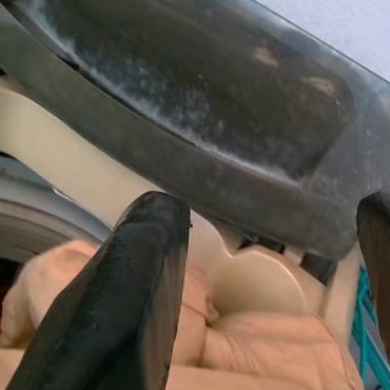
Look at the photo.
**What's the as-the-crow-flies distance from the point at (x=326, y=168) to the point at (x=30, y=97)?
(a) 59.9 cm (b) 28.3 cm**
(b) 28.3 cm

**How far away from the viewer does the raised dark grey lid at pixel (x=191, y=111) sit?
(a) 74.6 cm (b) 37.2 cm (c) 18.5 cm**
(b) 37.2 cm

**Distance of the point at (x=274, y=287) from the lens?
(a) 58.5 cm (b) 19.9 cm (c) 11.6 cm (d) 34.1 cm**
(d) 34.1 cm

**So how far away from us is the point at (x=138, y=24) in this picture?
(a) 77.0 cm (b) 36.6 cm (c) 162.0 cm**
(b) 36.6 cm

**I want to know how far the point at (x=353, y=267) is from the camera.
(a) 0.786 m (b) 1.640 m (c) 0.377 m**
(c) 0.377 m

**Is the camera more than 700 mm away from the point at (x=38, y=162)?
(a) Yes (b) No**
(b) No

